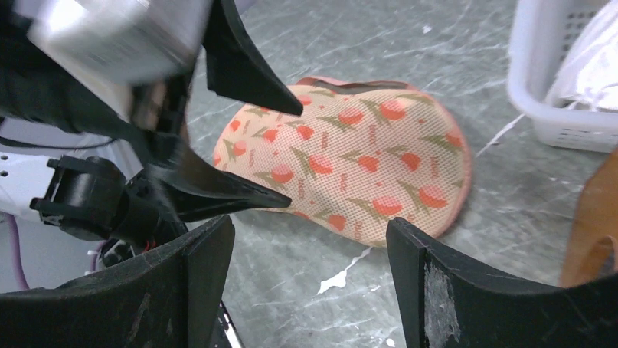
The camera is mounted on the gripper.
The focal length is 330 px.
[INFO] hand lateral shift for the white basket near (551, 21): right by 240 millimeters
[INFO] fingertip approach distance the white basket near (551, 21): 262 millimeters
